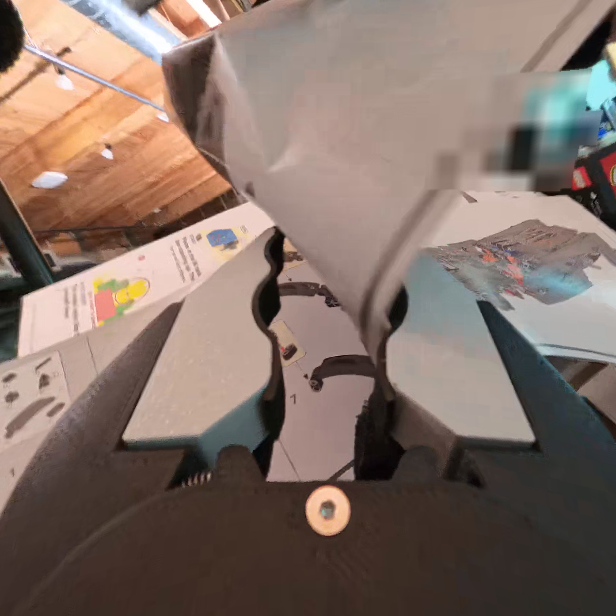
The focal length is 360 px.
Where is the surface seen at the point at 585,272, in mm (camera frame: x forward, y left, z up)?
(245, -204, 27)

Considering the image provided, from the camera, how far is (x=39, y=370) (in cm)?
25.9

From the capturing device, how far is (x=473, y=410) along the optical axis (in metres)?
0.07

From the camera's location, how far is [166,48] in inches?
80.24

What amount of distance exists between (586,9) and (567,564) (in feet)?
0.30

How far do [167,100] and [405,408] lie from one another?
15.1 centimetres

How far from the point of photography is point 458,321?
85 millimetres

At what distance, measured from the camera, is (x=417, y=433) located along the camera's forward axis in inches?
2.75

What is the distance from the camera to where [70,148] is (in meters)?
3.49

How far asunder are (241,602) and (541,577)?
0.04 meters

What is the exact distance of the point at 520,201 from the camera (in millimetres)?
305

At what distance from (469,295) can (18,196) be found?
4959 millimetres

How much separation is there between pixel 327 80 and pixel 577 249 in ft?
0.89

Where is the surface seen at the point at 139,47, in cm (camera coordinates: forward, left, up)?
(194.9, 96.4, 152.3)

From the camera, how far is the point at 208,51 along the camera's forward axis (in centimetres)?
10.8

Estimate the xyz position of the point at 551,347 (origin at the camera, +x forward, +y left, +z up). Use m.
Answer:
(0.183, -0.129, -0.019)

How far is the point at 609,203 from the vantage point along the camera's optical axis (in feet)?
0.98
